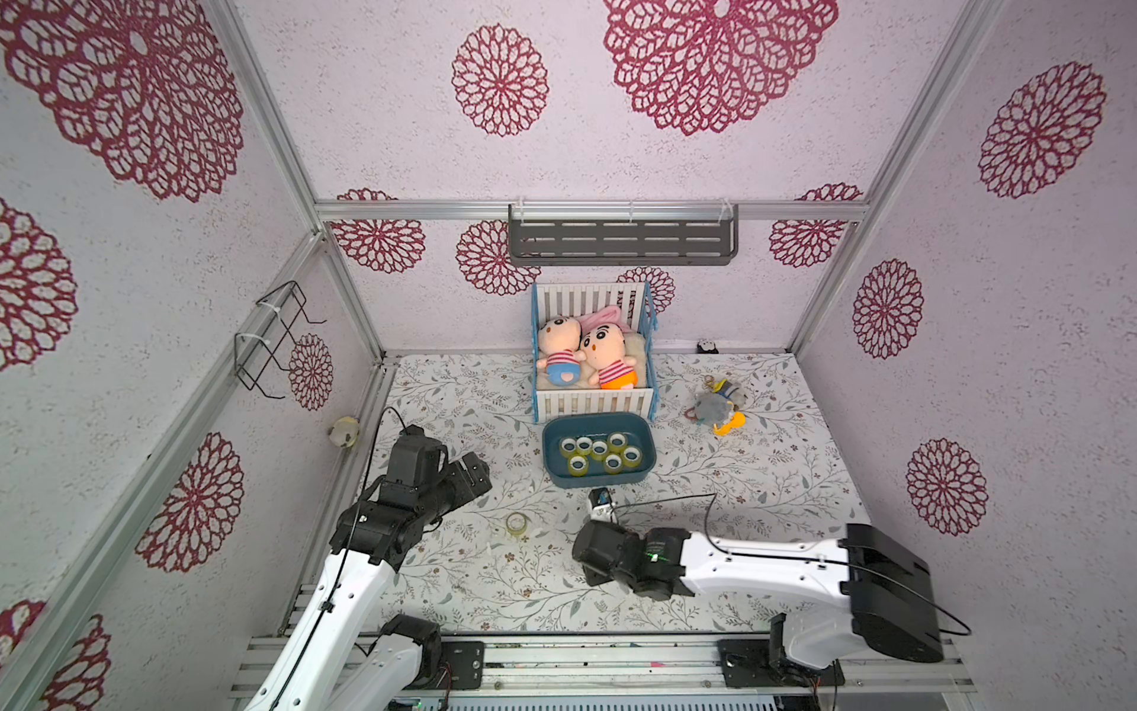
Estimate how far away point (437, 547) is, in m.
0.89
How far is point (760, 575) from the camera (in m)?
0.49
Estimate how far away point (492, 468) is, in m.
1.01
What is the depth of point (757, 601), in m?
0.83
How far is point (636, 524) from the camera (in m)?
0.92
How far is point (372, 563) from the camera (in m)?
0.48
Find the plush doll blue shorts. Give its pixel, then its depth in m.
(560, 340), 1.078 m
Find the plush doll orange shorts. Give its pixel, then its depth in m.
(603, 349), 1.042 m
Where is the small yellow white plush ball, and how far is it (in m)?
(345, 430), 1.047 m
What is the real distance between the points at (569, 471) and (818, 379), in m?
0.73
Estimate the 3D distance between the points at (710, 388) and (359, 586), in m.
0.93
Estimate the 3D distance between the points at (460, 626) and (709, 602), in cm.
46.3
